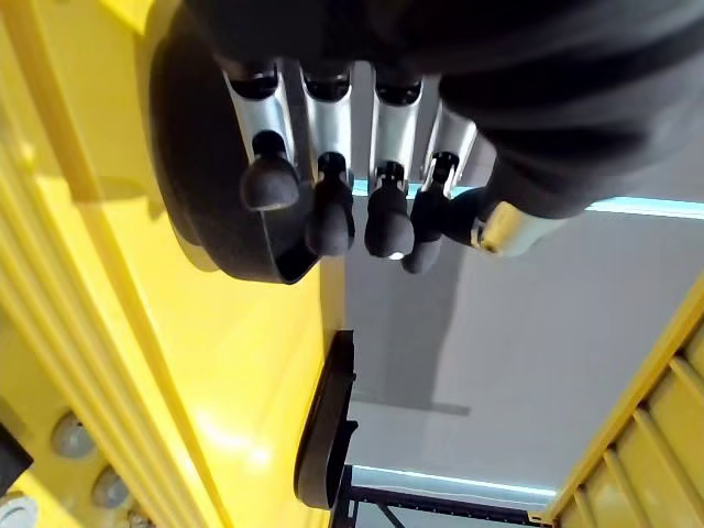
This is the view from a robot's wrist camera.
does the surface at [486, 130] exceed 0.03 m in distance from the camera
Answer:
yes
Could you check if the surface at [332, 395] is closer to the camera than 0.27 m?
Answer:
no
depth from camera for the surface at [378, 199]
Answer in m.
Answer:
Maybe 0.111 m.
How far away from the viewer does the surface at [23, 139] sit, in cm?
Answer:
The depth is 10.9 cm.
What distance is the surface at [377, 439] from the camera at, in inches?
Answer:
Looks like 53.9 in.
